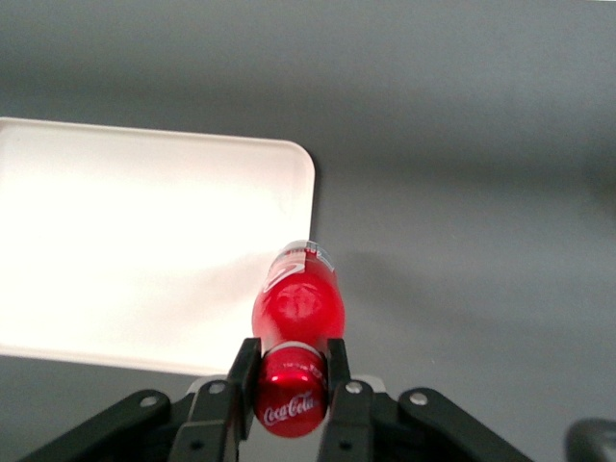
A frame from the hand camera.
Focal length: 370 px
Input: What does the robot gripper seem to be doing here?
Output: It seems to be gripping a drink bottle by its cap, either to pick it up or to put it down.
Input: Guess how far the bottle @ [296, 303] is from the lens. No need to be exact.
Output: roughly 17 cm
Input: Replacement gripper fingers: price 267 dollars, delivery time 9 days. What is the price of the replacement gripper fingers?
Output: The replacement gripper fingers cost 267 dollars.
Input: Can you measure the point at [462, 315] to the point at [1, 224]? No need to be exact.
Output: roughly 53 cm
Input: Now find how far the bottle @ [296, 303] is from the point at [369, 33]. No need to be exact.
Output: roughly 34 cm
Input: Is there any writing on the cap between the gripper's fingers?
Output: Yes, there is white lettering on it.
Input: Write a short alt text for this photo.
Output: A black gripper holds a red Coca-Cola bottle by the cap beside a white tray on a grey surface.
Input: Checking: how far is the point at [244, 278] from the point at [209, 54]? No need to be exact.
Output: roughly 25 cm
